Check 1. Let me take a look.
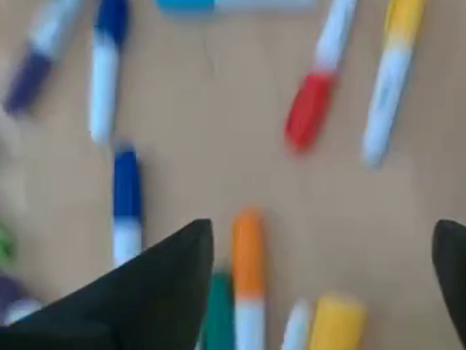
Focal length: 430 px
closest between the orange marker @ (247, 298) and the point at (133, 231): the orange marker @ (247, 298)
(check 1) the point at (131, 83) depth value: 0.222 metres
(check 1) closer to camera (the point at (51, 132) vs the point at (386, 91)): the point at (386, 91)
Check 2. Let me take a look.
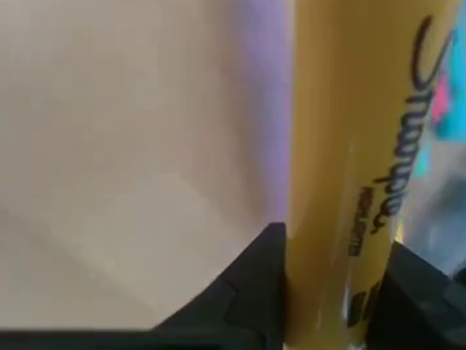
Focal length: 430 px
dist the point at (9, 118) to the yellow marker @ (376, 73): 0.139 metres
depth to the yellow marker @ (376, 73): 0.047 metres
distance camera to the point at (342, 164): 0.055 metres
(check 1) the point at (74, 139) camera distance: 0.226 metres
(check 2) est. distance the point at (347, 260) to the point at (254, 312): 0.017 metres
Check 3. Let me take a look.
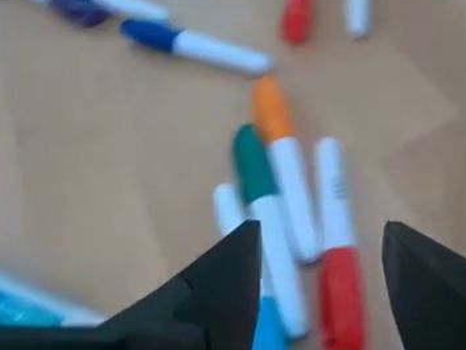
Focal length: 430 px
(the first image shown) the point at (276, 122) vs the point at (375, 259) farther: the point at (276, 122)
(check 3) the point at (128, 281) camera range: 0.167 metres
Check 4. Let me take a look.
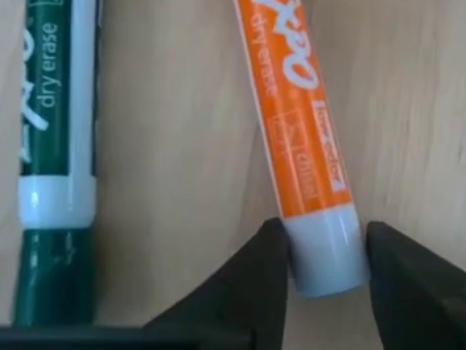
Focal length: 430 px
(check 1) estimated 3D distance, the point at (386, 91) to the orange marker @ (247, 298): 0.103 metres
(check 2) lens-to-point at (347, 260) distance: 0.066 metres
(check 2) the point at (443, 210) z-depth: 0.247 metres
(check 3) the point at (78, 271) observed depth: 0.174 metres
